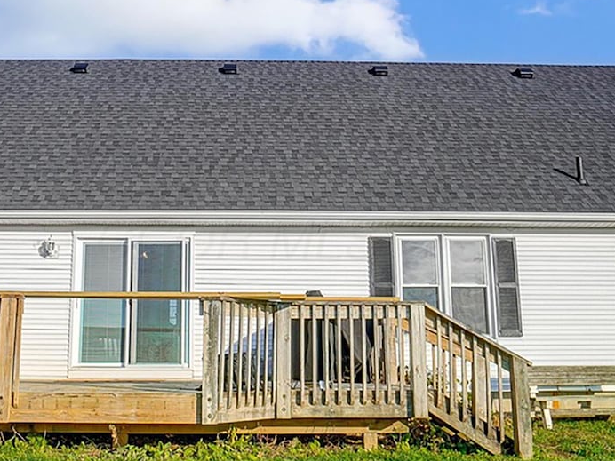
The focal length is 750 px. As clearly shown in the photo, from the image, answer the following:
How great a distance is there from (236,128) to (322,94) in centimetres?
231

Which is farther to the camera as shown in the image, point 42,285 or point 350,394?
point 42,285

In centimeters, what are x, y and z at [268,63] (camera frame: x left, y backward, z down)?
(87, -1613, -359)

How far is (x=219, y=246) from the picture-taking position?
11.3 meters

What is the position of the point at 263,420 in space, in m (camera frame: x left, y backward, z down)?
(0.48, -7.90, 2.02)

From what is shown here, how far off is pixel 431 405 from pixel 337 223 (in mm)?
3994

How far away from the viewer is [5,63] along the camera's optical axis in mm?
15492

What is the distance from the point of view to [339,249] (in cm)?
1154

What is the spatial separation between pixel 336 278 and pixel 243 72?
612 centimetres

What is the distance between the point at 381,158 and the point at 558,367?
178 inches

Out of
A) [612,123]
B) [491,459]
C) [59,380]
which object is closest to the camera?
[491,459]

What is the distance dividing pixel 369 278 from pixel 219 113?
4.61 metres

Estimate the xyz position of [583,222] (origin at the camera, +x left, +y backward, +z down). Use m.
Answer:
(-4.22, -12.00, -0.12)

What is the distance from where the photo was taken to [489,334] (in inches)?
455

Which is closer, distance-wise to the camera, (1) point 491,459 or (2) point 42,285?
(1) point 491,459

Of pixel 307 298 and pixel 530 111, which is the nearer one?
pixel 307 298

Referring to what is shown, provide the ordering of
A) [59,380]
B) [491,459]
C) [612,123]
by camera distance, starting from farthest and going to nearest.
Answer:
[612,123], [59,380], [491,459]

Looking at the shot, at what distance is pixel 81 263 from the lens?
36.5 ft

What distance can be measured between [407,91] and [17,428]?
10432mm

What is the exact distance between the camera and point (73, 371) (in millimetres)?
10719

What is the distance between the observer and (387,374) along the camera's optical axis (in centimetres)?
795

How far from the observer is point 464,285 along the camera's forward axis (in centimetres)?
1173

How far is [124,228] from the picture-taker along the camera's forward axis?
11.3 m
